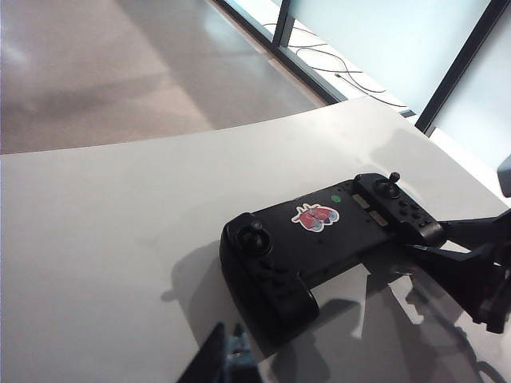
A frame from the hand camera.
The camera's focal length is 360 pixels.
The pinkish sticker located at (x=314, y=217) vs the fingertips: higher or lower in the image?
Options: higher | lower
higher
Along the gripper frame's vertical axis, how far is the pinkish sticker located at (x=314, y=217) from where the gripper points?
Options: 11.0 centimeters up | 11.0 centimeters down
11.0 centimeters down
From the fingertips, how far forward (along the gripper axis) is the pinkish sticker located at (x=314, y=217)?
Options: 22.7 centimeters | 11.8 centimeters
22.7 centimeters
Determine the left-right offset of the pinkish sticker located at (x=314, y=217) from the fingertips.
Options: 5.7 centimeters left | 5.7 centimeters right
5.7 centimeters right
